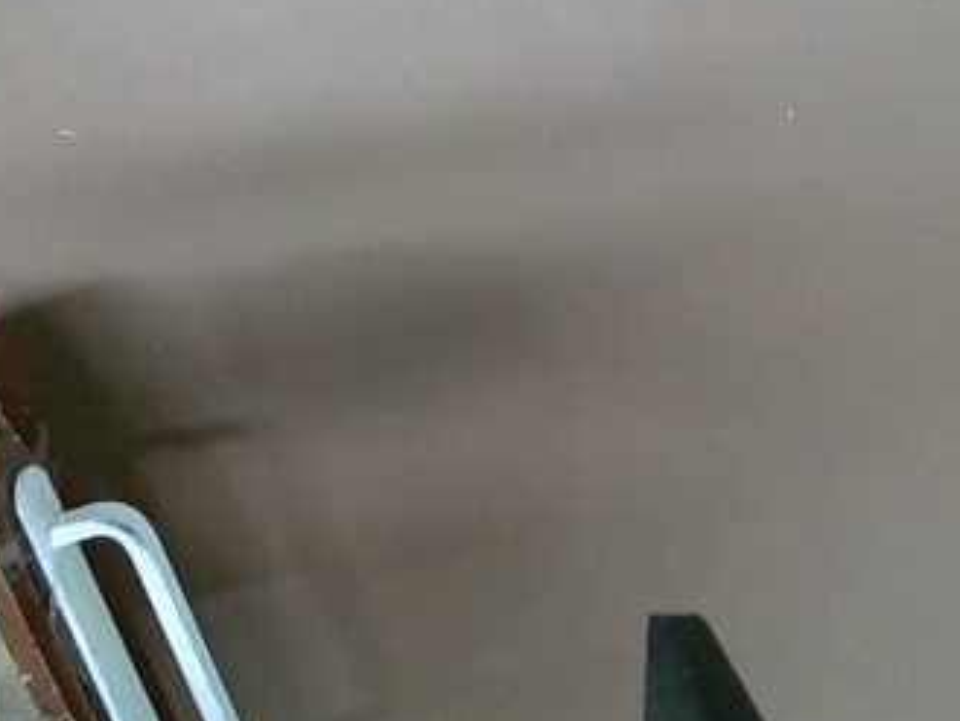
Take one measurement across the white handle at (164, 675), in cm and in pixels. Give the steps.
Physical size ≈ 3.8 cm
Opposite edges: (106, 702), (207, 657)
Size in pixels = √((207 - 106)² + (702 - 657)²) = 111 px
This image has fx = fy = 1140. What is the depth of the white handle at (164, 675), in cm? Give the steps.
Distance = focal length × physical size / size in pixels = 1140 × 3.8 / 111 = 39.0 cm
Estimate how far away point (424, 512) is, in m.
0.561
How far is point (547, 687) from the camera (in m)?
0.584
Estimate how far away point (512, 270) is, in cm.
53.1
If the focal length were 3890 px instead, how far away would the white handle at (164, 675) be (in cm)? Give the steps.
Distance = focal length × physical size / size in pixels = 3890 × 3.8 / 111 = 133.2 cm
